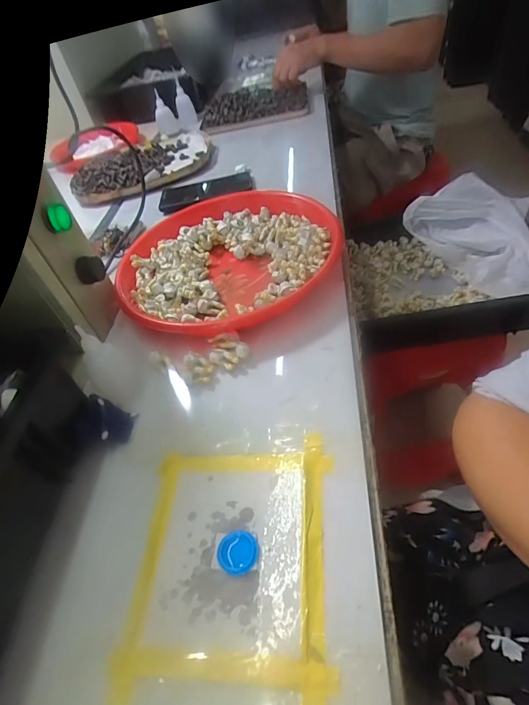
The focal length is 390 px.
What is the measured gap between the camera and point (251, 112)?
902mm

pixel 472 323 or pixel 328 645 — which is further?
pixel 472 323

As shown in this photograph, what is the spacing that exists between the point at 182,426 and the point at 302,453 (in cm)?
12.0

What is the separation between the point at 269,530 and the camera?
29.1 centimetres

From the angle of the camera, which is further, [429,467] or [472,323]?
[429,467]

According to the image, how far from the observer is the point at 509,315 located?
0.64 meters

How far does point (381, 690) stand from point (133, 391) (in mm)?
314

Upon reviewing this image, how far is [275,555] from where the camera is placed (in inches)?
11.01

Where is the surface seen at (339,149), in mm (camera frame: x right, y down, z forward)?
(220, -600, 1161)

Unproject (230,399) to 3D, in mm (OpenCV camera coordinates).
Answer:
(-34, 47, 388)

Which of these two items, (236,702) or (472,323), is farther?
(472,323)

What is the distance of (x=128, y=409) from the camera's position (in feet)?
1.32

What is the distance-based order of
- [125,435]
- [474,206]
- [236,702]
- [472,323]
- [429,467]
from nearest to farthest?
[236,702] < [125,435] < [472,323] < [474,206] < [429,467]

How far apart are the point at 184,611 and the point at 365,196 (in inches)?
49.18

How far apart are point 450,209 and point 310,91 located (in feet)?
1.73

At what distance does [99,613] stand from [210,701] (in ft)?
0.32

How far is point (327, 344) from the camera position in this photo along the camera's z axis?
0.41 m

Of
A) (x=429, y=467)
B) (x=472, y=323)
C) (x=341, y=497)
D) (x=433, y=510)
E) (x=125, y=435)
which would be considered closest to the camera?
(x=341, y=497)

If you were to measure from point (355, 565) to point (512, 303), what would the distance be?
21.01 inches

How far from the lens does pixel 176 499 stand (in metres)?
0.32

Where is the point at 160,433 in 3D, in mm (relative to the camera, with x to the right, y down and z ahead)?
(-98, 76, 372)

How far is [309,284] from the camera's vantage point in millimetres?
412

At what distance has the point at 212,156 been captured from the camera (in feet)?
2.68
